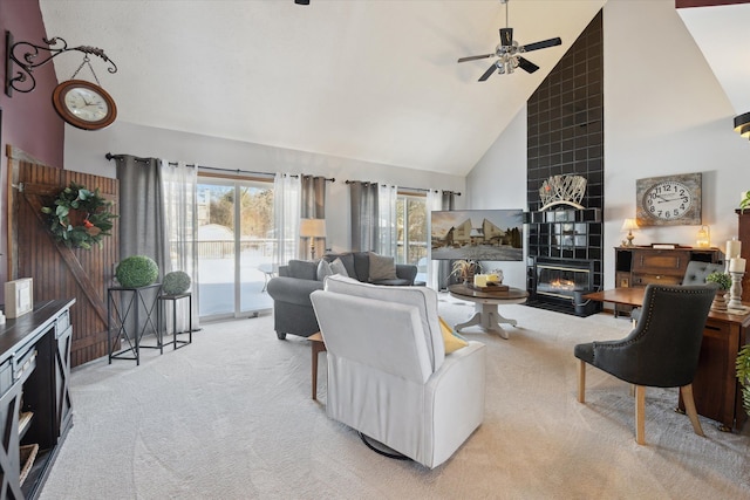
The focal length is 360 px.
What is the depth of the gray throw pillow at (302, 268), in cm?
432.4
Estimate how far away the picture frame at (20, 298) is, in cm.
192.3
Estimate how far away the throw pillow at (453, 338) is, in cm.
208.8
